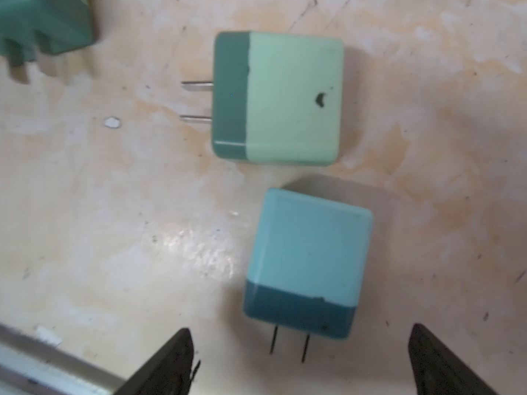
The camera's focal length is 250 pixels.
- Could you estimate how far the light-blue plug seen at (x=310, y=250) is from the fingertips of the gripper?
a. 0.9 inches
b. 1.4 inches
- b.
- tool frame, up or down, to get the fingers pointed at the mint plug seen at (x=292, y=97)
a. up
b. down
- a.
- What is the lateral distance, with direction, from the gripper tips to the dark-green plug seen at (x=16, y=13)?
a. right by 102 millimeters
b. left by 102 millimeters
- b.
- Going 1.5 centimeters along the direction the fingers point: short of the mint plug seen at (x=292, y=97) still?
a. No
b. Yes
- b.
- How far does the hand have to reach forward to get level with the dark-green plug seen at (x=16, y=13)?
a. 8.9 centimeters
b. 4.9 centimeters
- b.
